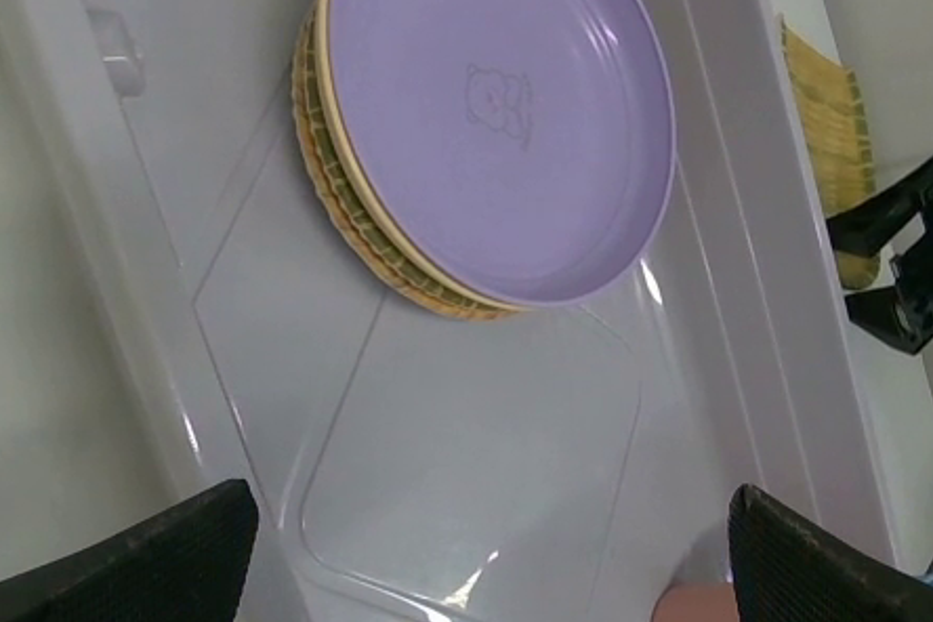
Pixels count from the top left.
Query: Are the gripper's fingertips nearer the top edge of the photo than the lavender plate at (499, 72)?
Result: no
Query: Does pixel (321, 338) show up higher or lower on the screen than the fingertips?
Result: higher
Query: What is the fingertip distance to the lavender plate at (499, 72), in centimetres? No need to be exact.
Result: approx. 30 centimetres
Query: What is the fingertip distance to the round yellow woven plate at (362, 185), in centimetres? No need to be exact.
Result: approx. 21 centimetres
